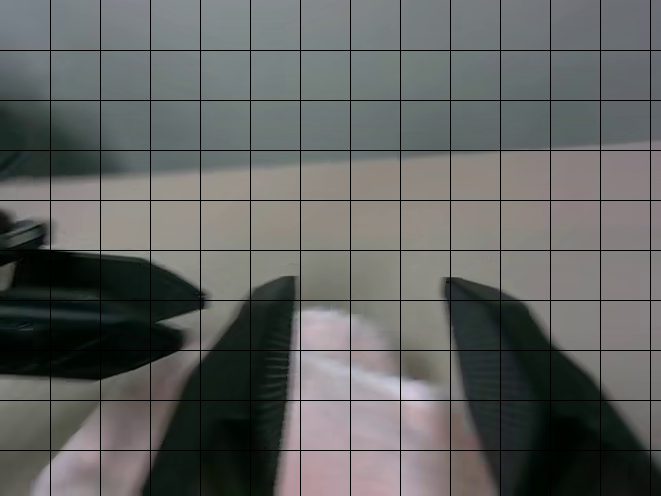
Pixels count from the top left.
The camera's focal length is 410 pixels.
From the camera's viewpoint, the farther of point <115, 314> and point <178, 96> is point <178, 96>.
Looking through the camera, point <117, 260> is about 17.6 centimetres away.
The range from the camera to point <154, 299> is 17.7 centimetres.
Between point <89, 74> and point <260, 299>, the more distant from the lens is point <89, 74>.
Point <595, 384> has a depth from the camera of 6.5 centimetres.
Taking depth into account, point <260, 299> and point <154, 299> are 11.5 centimetres apart.
